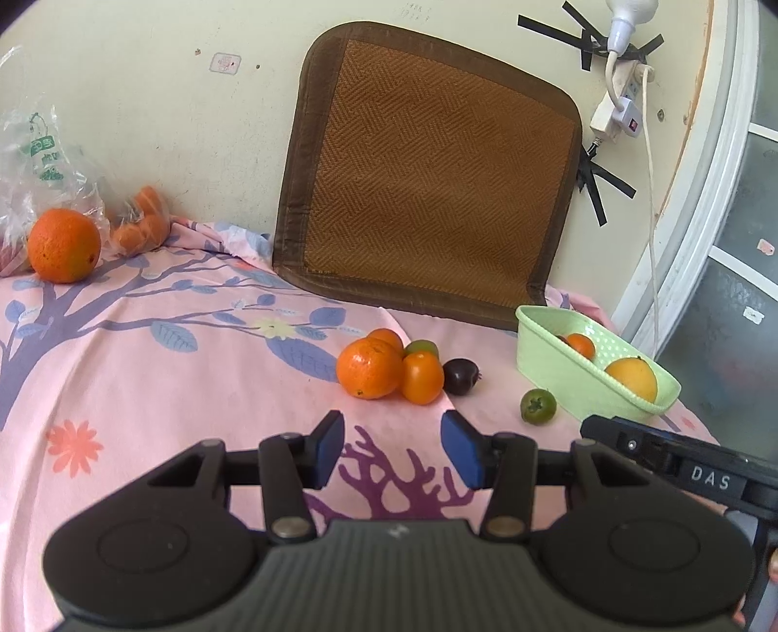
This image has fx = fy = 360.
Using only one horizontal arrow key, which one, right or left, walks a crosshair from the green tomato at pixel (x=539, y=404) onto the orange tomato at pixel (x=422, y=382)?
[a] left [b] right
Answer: a
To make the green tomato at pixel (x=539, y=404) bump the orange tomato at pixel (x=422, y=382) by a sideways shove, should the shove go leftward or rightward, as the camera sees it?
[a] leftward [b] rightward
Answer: a
